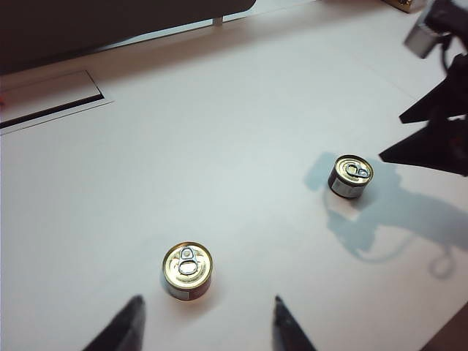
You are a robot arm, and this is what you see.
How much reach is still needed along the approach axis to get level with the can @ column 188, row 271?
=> 0.196 metres in the pointing direction.
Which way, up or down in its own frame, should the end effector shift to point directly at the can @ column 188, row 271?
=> It's down in the gripper's frame.
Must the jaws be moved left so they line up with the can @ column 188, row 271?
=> yes
